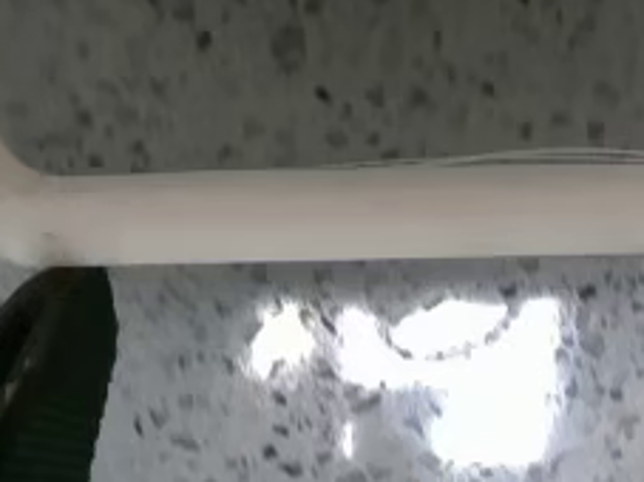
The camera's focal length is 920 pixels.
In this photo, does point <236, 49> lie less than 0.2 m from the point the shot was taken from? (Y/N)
Y
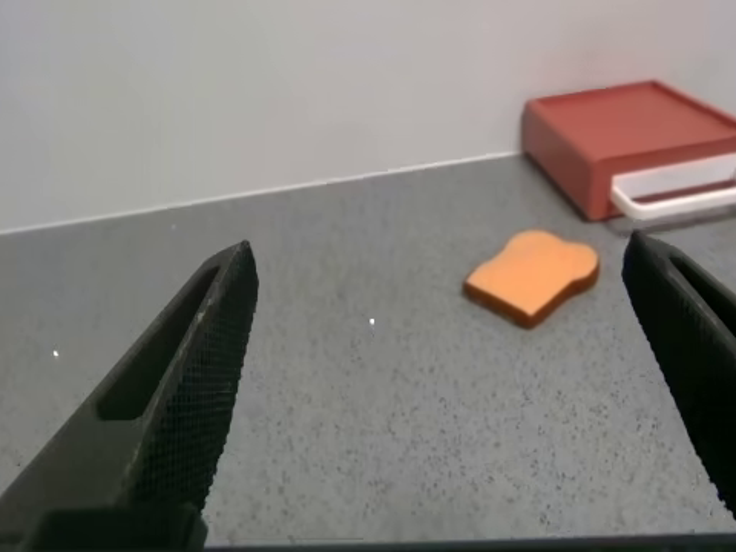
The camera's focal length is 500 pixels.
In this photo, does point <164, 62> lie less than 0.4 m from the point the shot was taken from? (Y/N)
N
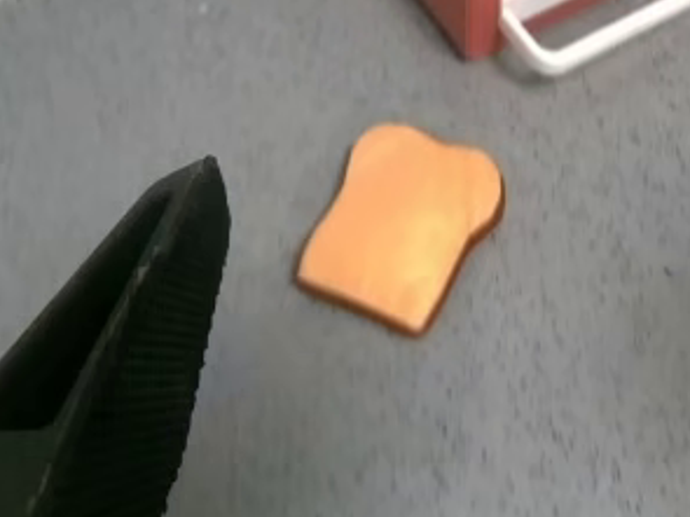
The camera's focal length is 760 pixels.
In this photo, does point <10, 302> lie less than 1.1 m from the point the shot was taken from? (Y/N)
Y
